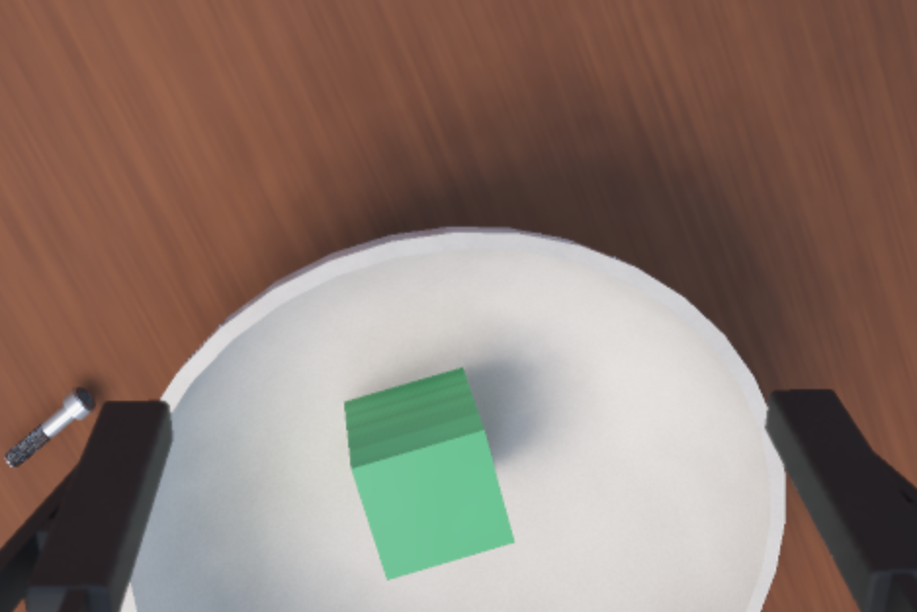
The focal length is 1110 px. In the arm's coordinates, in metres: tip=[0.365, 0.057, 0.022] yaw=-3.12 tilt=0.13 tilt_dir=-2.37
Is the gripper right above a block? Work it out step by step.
Block: pixel (425, 474)
Going straight down, the gripper lands at: (423, 271)
Offset right in the image ≈ -0.003 m
Offset up in the image ≈ -0.035 m
Image right, in the arm's axes = (cos(yaw), sin(yaw)) = (cos(-3.12), sin(-3.12)) = (-1.000, -0.022)
Image up, in the arm's axes = (-sin(yaw), cos(yaw)) = (0.022, -1.000)
Move = offset right * image right + offset up * image up = -0.003 * (-1.000, -0.022) + (-0.035) * (0.022, -1.000) = (0.002, 0.035) m
Target = tip + move = (0.365, 0.057) + (0.002, 0.035) = (0.367, 0.092) m
Length of the move = sqrt(0.002^2 + 0.035^2) = 0.035 m
Lined up (within 0.02 m)? 0.035 >= 0.02, so no
